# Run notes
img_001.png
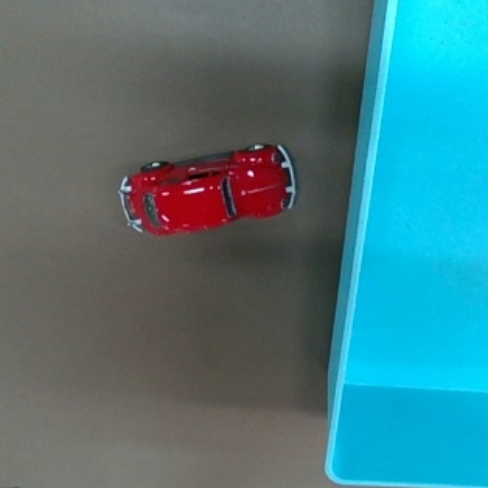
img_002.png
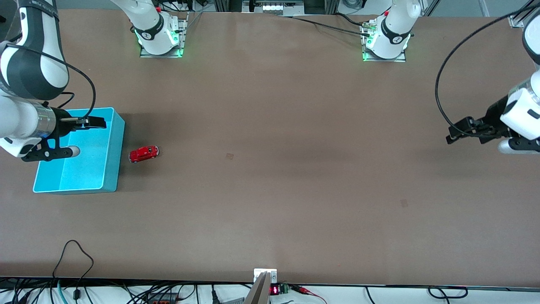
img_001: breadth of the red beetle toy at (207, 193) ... 1.9 inches
